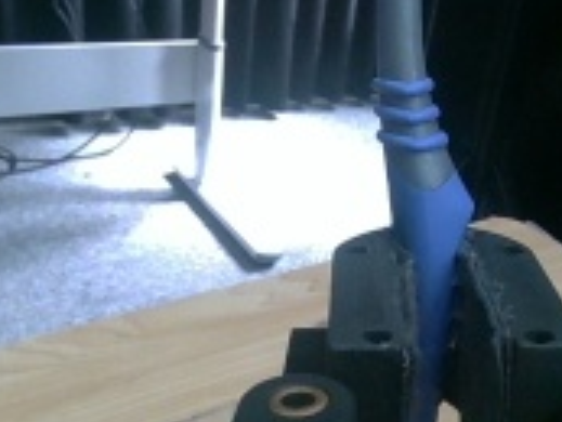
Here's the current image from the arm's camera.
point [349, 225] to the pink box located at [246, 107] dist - no pink box in view
blue-handled utensil pixel - [414, 189]
